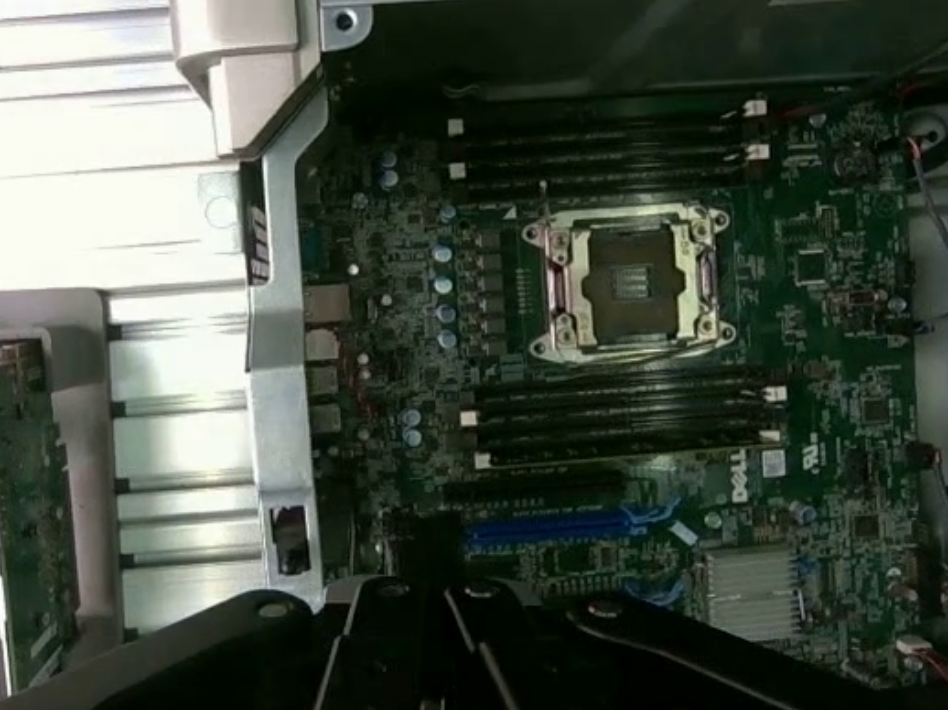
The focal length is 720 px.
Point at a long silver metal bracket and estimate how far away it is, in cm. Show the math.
Location: (246, 32)
Opposite edges: (175, 54), (319, 44)
Span in pixels = sqrt((319 - 175)^2 + (54 - 44)^2) = 144 px
Actual span ≈ 4.1 cm
Distance from the camera = focal length * actual span / span in pixels = 720 * 4.1 / 144 = 20.5 cm
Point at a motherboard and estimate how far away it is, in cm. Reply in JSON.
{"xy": [608, 328], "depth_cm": 35.0}
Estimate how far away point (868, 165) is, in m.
0.348
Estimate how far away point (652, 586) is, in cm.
35.8
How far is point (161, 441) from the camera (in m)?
0.369
